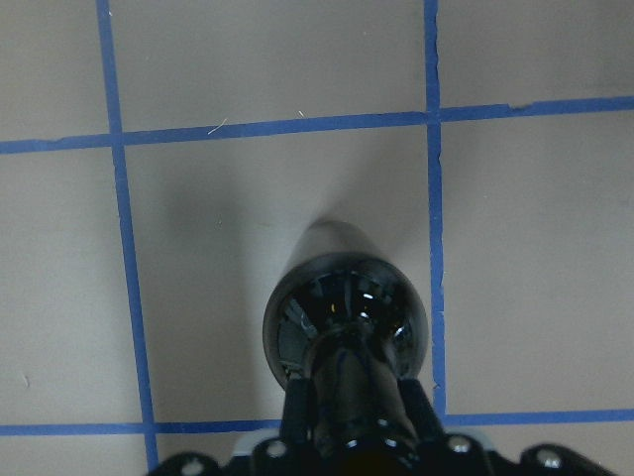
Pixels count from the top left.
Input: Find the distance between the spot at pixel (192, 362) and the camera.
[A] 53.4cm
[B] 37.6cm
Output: B
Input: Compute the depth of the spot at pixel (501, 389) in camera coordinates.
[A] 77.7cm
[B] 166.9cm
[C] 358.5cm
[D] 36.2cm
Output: D
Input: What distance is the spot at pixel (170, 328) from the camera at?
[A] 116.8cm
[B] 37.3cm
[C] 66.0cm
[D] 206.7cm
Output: B
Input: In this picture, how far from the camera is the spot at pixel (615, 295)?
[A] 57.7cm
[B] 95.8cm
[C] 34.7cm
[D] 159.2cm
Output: C
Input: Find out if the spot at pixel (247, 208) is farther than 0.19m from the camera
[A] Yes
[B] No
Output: A
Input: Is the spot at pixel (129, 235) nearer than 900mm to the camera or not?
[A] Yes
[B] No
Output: A
